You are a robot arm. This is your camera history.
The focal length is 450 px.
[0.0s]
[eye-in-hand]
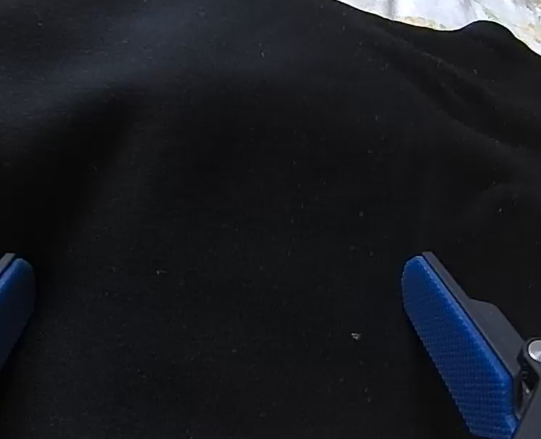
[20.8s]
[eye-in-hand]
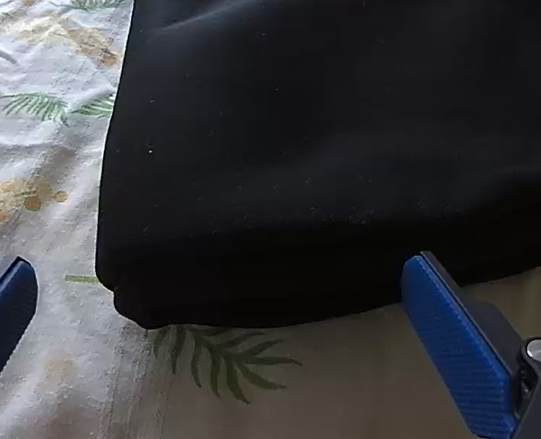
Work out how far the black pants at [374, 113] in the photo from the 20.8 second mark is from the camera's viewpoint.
15.0 cm
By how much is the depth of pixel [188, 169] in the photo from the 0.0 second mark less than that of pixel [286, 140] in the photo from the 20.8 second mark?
2.4 cm
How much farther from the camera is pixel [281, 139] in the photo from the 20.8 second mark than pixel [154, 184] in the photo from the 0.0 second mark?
2.8 cm
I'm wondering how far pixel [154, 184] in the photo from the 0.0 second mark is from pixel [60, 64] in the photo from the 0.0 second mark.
4.5 cm
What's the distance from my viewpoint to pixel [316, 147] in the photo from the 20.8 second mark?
13.7 cm
